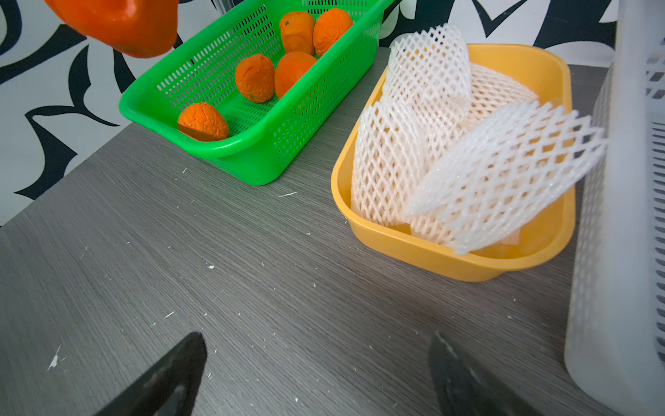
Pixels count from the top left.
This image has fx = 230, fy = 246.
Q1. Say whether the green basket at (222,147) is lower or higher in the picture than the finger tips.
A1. higher

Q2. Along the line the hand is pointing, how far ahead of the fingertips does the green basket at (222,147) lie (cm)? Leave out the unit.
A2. 14.7

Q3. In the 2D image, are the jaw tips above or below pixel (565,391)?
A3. above

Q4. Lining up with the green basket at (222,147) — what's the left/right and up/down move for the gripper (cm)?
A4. 8.9 to the left, 4.1 up

